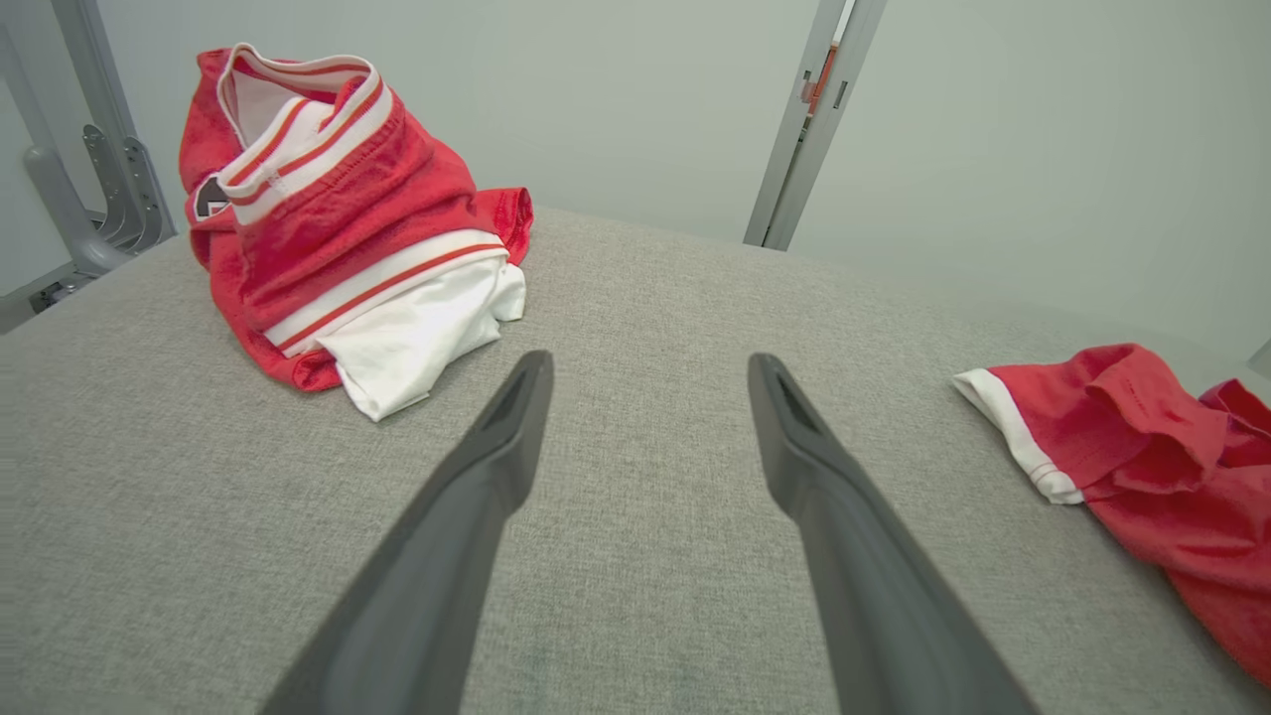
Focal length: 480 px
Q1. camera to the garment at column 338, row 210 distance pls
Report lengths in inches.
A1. approx. 8.4 in

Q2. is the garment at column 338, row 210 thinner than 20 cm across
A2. yep

